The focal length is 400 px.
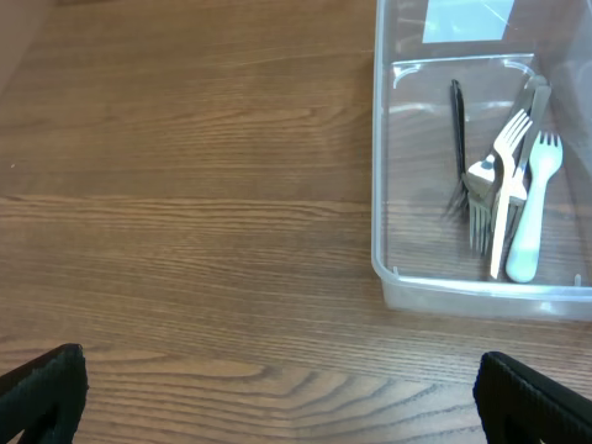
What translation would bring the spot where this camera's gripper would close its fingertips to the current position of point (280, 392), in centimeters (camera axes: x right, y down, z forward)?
(-0.9, 10.4, 22.7)

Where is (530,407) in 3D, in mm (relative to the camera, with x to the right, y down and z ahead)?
(44, 35, 76)

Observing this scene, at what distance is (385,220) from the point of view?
1.243 feet

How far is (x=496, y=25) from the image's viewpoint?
16.38 inches

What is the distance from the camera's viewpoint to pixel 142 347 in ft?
1.175

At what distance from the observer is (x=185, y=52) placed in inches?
21.50

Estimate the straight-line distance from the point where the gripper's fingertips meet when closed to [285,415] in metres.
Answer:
0.249

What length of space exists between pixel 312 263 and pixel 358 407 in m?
0.126

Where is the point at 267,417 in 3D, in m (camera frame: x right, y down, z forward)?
(-0.023, 0.155, 0.315)

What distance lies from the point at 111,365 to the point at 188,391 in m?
0.079

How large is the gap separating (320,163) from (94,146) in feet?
0.940

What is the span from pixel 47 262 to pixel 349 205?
325 millimetres

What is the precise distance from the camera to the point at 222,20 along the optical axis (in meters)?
0.565

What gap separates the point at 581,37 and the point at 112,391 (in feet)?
1.721

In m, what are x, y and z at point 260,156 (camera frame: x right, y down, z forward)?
(-0.039, -0.072, 0.439)

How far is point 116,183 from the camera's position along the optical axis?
45.5cm

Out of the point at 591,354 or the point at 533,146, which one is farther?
the point at 533,146

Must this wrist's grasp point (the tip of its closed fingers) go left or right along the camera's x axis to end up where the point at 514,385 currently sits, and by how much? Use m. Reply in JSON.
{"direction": "right", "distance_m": 0.048}

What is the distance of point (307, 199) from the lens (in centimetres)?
40.3

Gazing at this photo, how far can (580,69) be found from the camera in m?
0.377

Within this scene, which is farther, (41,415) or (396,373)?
(396,373)

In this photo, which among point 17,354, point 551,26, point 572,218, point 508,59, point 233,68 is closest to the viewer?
point 572,218

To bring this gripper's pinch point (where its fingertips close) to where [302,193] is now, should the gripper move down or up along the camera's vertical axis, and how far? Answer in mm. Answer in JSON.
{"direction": "up", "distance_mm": 63}

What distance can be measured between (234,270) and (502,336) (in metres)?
0.233

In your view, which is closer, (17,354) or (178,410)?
(178,410)

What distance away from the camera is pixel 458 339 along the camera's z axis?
12.58 inches

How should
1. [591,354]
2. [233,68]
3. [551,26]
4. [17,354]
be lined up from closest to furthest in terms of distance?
[591,354]
[17,354]
[551,26]
[233,68]
